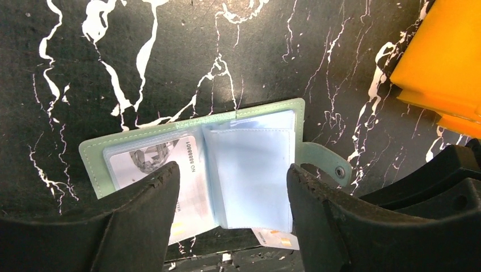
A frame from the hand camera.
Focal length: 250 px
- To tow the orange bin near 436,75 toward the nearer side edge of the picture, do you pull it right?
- Yes.
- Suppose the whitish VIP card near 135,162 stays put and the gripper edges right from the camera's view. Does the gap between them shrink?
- No.
